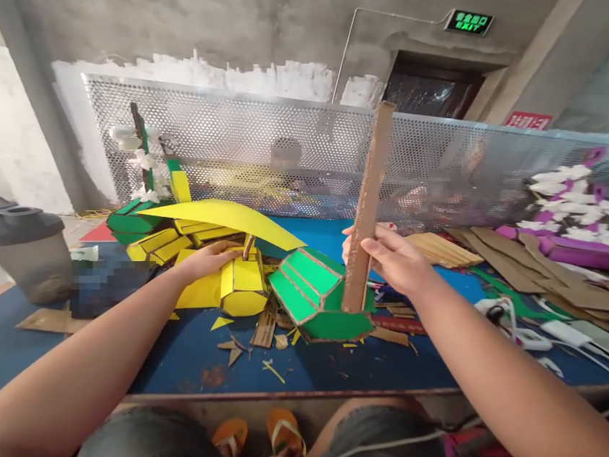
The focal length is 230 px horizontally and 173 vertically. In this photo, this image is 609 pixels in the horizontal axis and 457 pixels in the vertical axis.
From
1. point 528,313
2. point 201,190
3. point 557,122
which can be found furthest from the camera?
point 557,122

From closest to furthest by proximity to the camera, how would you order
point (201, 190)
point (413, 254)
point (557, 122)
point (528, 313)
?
point (413, 254), point (528, 313), point (201, 190), point (557, 122)

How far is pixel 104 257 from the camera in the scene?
509mm

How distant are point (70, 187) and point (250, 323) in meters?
2.906

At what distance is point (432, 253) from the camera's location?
70.6cm

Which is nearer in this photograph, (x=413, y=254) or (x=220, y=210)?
(x=413, y=254)

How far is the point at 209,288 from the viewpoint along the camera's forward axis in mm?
432

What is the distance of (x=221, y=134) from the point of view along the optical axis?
60.8cm

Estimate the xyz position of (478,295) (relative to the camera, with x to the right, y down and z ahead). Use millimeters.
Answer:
(395, 201, 567)

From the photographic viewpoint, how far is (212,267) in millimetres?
414

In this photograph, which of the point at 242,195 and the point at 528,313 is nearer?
the point at 528,313

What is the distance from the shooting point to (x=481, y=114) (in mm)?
2154

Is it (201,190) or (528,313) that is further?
(201,190)

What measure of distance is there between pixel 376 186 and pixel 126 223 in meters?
0.559

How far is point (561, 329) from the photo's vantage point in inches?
19.66

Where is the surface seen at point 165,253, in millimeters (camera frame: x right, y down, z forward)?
(-317, 74, 493)

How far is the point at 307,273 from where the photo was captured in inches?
16.11

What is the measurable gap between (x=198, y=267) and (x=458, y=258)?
70.6cm

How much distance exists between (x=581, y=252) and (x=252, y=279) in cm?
102.5

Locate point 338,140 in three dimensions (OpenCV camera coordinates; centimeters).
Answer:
(10.1, -35.4, 68.9)

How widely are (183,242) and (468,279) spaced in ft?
2.441

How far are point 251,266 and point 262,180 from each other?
1.379 feet

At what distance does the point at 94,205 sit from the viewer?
2348mm
